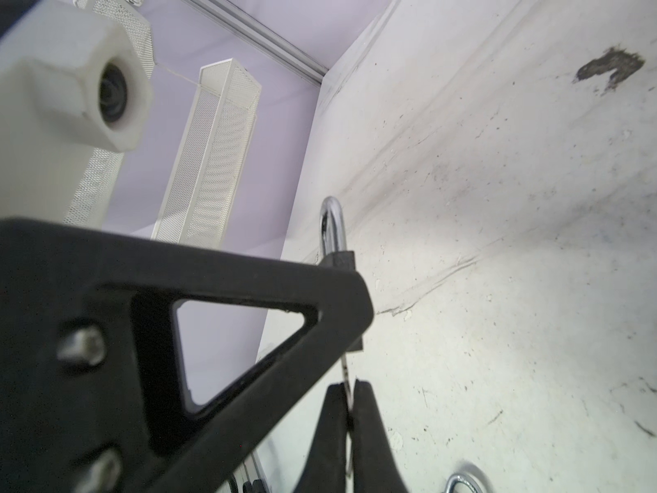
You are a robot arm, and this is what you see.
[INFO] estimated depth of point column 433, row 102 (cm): 27.8
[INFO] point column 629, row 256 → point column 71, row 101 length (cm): 22.8
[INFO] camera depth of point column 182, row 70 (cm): 55.4
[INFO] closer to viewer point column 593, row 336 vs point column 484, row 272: point column 593, row 336
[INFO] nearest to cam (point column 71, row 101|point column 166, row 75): point column 71, row 101
